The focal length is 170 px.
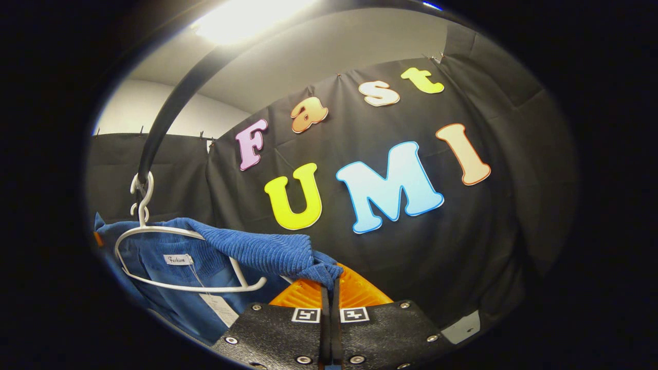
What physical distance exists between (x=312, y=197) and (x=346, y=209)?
0.159m

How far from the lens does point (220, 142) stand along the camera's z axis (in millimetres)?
952

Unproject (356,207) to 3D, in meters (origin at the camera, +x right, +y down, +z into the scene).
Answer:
(0.098, 0.081, 0.614)

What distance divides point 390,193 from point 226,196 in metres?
0.917

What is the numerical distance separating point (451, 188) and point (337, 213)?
46.6cm

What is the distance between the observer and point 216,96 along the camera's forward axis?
64.23 inches

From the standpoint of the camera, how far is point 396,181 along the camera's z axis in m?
0.579

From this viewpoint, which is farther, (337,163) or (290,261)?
(337,163)

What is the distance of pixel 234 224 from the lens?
2.717 ft

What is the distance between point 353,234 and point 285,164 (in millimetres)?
479

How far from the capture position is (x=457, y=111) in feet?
1.722

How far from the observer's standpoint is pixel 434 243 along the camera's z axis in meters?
0.497

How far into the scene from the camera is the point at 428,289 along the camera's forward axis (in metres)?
0.469

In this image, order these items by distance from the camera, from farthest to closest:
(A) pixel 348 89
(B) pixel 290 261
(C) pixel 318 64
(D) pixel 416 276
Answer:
(C) pixel 318 64, (A) pixel 348 89, (D) pixel 416 276, (B) pixel 290 261

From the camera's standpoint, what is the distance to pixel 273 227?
29.32 inches

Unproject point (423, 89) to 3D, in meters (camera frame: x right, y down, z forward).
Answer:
(0.472, -0.574, 0.583)

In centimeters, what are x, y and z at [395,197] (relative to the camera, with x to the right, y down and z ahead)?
(23.7, 3.4, 57.3)

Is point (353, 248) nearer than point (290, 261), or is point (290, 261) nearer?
point (290, 261)

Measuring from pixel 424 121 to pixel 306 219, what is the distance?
715 millimetres

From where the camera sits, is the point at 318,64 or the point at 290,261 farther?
the point at 318,64

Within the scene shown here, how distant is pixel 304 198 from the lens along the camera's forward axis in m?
0.709

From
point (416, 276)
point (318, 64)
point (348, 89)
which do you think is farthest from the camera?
point (318, 64)

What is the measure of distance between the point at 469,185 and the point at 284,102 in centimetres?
106.3
